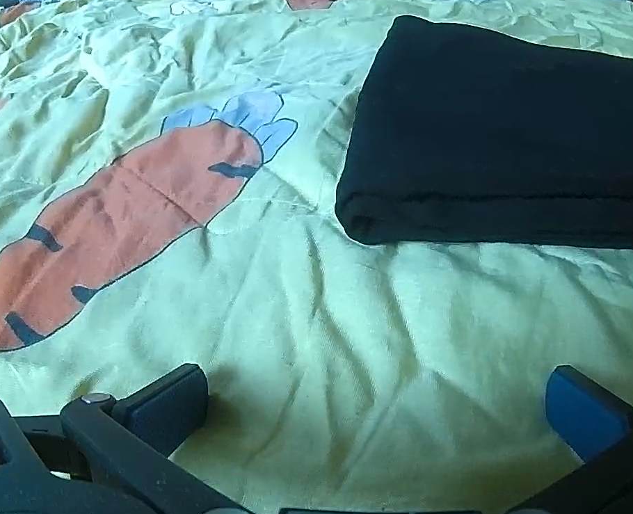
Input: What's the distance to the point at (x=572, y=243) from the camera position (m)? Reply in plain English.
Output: From where the picture was taken, the point at (x=572, y=243) is about 0.184 m away.
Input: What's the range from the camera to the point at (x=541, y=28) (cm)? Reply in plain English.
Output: Relative to the camera, the point at (x=541, y=28) sits at a depth of 43.9 cm.
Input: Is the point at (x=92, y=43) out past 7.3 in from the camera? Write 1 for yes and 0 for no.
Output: 1
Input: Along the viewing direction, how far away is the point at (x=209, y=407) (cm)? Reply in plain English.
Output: The point at (x=209, y=407) lies at roughly 14.4 cm from the camera.
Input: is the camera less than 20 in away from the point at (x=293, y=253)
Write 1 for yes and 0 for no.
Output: 1
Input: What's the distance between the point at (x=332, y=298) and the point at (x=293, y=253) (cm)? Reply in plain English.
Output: From the point at (x=332, y=298) to the point at (x=293, y=253) it is 2.9 cm.
